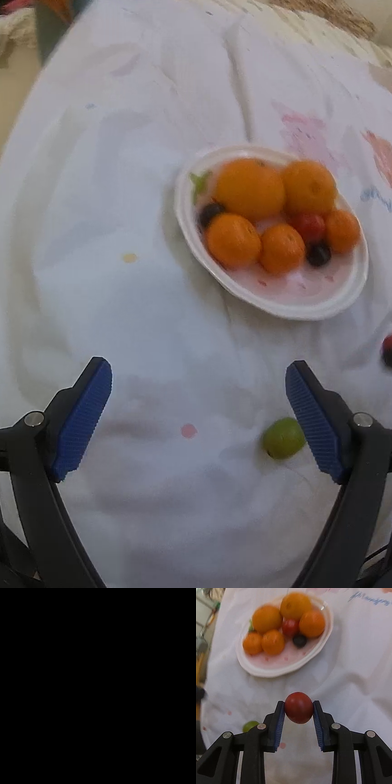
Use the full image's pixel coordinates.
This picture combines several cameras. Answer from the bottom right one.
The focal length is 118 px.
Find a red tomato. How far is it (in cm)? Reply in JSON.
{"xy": [298, 710], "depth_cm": 10.6}
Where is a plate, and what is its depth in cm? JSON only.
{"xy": [277, 663], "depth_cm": 19.7}
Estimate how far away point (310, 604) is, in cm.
17.9
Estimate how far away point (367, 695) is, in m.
0.135
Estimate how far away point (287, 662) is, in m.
0.192
